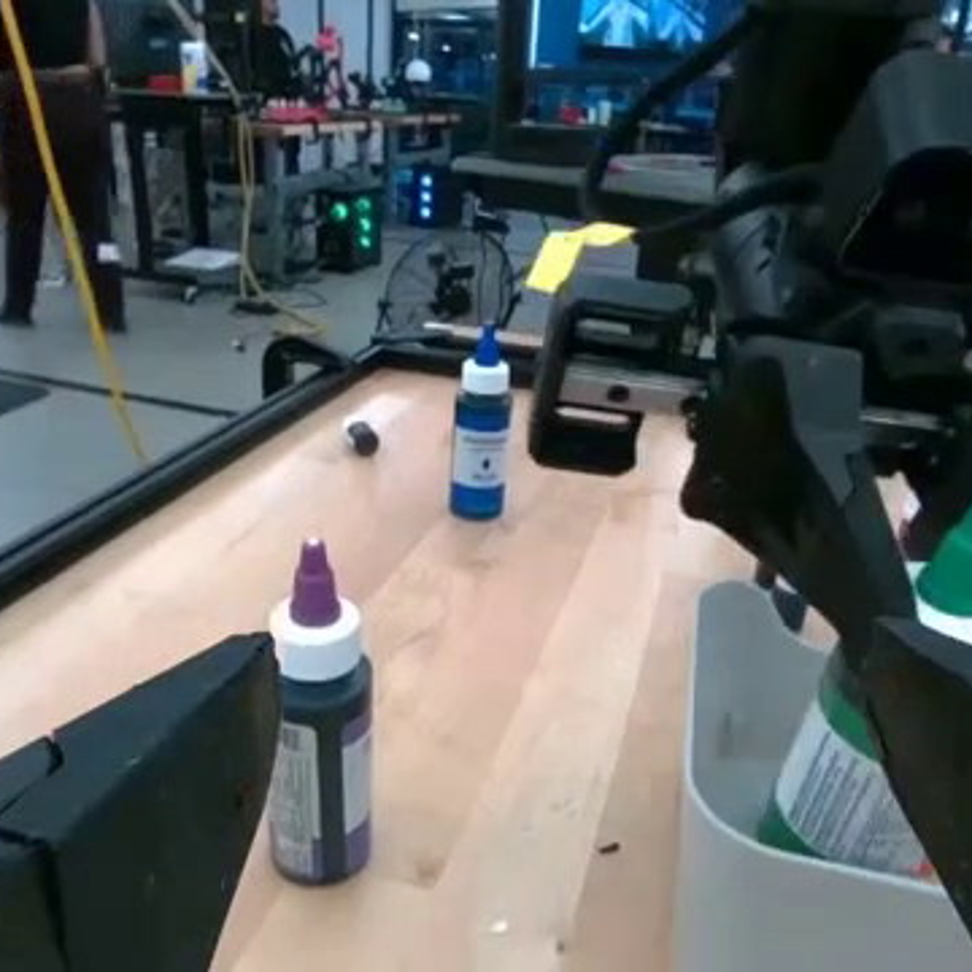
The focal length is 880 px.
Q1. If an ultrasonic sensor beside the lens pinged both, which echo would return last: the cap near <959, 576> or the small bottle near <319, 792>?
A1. the small bottle

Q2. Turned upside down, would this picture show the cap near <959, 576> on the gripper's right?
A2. no

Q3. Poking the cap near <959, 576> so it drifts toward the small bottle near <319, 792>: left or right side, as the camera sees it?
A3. right

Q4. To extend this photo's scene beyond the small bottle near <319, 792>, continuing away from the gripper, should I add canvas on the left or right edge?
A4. left

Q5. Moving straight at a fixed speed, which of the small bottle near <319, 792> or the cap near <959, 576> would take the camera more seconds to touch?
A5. the small bottle

